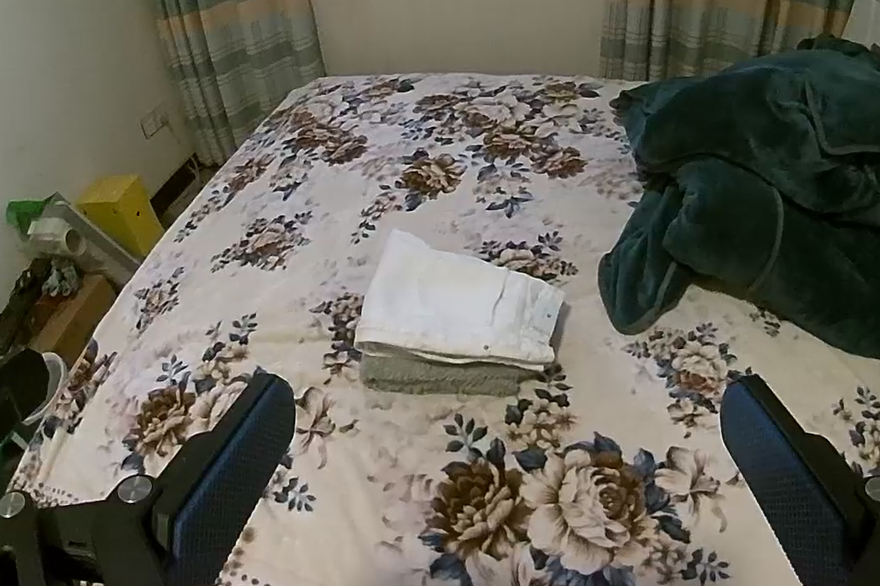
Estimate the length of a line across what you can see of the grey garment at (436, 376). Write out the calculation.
Real size ≈ 25.0 cm
Edge pixels: (360, 370), (519, 384)
Size in the image = sqrt((519 - 360)^2 + (384 - 370)^2) = 160 px
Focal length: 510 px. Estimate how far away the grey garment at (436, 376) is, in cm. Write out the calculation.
Distance from the camera = focal length * real size / size in the image = 510 * 25.0 / 160 = 79.7 cm
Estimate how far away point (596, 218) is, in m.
1.080
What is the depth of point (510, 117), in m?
1.416
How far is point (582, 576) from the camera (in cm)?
53.9
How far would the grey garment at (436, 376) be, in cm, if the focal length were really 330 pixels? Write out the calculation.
Distance from the camera = focal length * real size / size in the image = 330 * 25.0 / 160 = 51.6 cm
